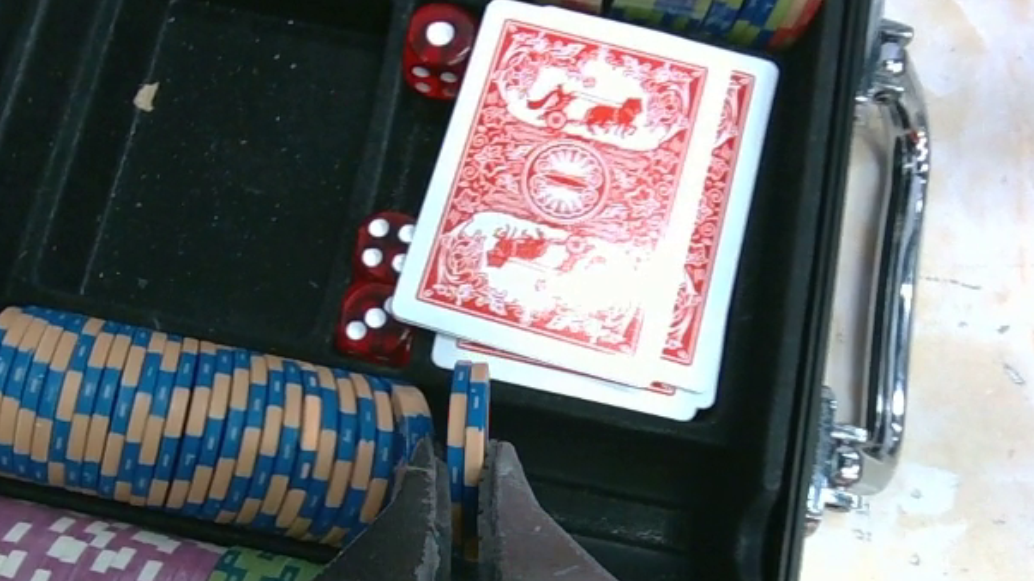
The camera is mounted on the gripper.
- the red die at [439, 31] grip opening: 0.6 in
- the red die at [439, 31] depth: 7.4 in
